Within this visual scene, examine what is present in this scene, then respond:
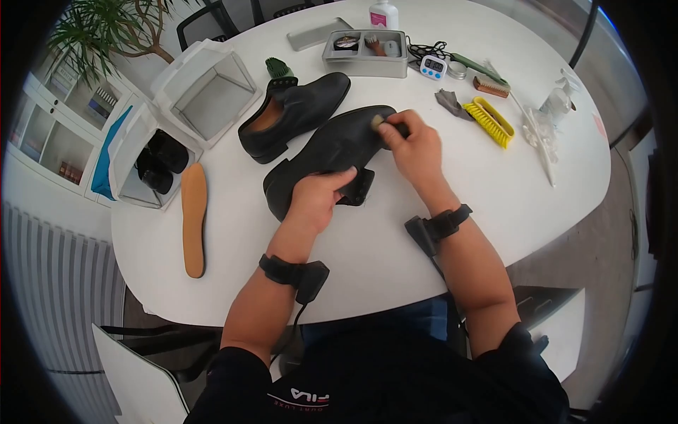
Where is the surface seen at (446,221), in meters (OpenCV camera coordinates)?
(0.166, 0.024, 0.283)

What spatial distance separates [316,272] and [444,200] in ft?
0.709

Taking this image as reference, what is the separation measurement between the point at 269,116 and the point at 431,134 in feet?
1.046

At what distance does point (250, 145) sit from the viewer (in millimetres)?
421

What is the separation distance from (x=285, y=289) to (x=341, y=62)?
51.6cm

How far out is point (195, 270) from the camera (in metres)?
0.405

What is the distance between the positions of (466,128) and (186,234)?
2.263 ft

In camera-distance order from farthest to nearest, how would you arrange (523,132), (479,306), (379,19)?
1. (379,19)
2. (523,132)
3. (479,306)

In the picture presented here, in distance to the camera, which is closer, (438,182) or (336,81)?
(438,182)

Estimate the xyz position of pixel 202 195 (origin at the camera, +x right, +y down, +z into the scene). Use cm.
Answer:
(-31.4, -2.3, 45.6)

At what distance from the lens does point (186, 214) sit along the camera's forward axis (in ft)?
1.497

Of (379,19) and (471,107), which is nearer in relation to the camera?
(471,107)

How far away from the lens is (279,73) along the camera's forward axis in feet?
1.636

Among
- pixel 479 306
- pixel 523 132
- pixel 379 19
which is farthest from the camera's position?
pixel 379 19

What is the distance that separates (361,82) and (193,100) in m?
0.606

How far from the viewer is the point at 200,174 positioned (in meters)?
0.466

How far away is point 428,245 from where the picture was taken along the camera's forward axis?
0.319m

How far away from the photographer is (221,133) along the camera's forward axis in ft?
1.649

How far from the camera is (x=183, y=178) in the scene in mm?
480

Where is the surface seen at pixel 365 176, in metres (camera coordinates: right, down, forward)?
(0.059, -0.050, 0.374)

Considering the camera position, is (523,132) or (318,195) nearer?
(318,195)

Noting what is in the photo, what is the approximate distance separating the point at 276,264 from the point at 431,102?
0.466 meters

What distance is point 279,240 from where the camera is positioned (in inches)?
12.13
